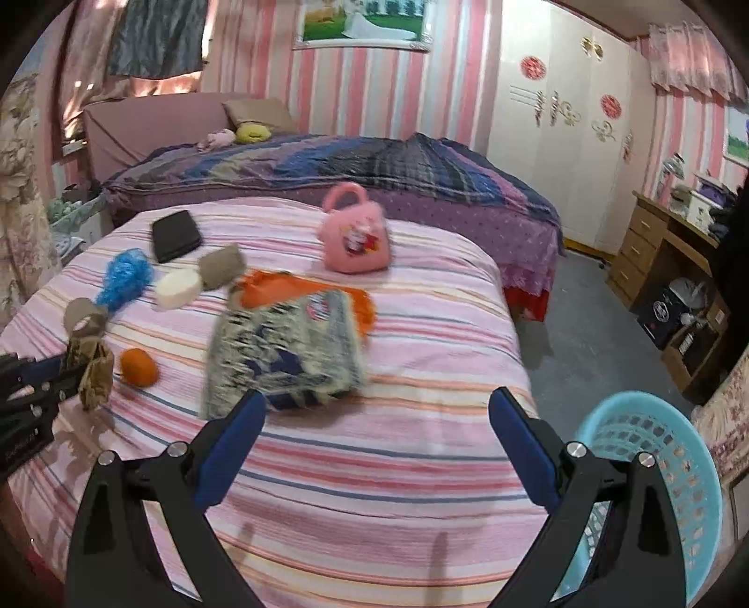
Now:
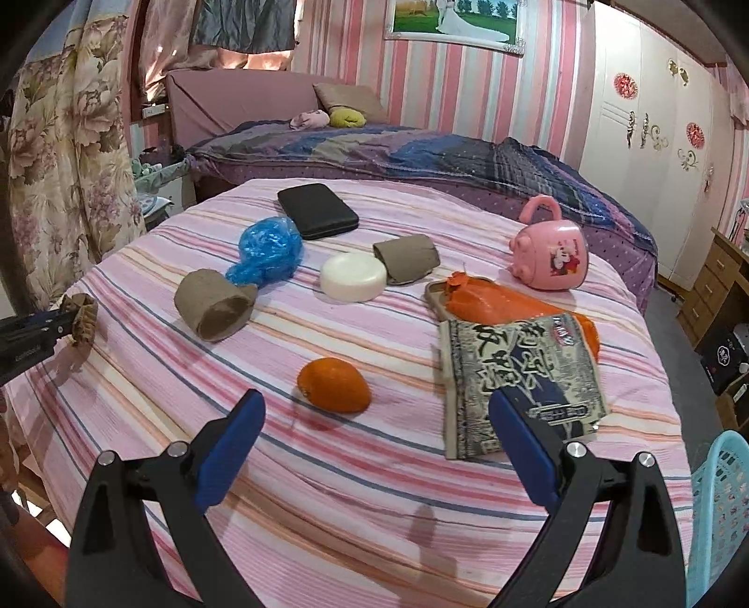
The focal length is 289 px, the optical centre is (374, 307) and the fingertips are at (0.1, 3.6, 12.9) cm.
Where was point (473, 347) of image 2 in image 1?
[221, 329]
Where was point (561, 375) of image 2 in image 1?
[304, 348]
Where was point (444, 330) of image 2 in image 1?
[216, 321]
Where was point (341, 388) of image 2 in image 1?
[135, 368]
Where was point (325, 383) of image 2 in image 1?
[126, 365]
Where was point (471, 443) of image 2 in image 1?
[211, 405]
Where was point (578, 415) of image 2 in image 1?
[312, 384]
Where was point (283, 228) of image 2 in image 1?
[132, 257]
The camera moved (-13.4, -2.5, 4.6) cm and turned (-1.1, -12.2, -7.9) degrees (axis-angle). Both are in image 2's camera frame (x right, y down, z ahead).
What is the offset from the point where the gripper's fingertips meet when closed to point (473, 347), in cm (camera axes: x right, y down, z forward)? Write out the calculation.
Same point in image 1: (221, 329)
Lens distortion: too large to triangulate
Depth ≈ 17.5 cm
Right of the camera ≈ 6.2 cm
Down from the camera ≈ 2.6 cm
Offset = (right, down, depth) - fingertips = (6.2, 2.6, 17.5) - (0.1, 3.6, 12.9) = (6.1, -1.0, 4.6) cm
Between the fingers? no
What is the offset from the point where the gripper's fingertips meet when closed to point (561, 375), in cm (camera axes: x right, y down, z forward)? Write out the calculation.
Same point in image 1: (304, 348)
Lens distortion: too large to triangulate
Depth ≈ 15.9 cm
Right of the camera ≈ 12.5 cm
Down from the camera ≈ 4.6 cm
Offset = (right, down, depth) - fingertips = (12.5, 4.6, 15.9) - (0.1, 3.6, 12.9) = (12.4, 1.0, 3.0) cm
Between the fingers? no
